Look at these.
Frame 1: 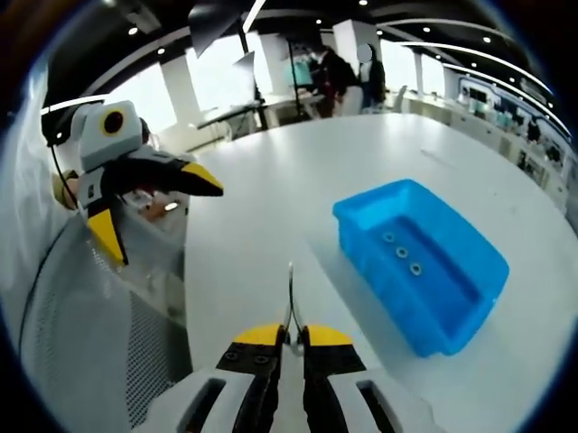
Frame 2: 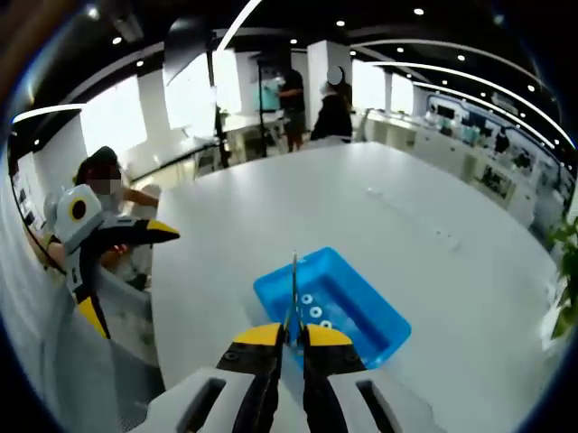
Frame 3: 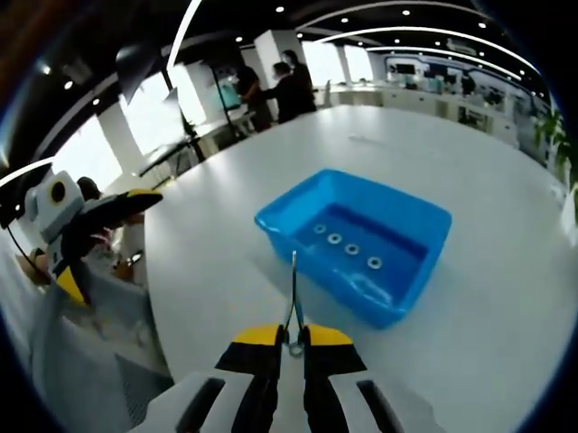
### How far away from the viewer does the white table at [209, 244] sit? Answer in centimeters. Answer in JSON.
{"value_cm": 27.7}

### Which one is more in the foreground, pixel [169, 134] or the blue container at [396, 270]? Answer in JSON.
{"value": "blue container at [396, 270]"}

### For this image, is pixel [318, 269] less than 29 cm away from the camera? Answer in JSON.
{"value": true}

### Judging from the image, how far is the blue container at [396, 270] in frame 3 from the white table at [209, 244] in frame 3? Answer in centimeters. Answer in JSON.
{"value_cm": 25.8}

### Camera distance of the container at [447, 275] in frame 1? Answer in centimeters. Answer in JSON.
{"value_cm": 15.4}

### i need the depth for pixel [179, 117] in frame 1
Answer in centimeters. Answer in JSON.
{"value_cm": 289.2}

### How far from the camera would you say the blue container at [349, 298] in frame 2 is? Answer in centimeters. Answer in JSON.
{"value_cm": 25.4}

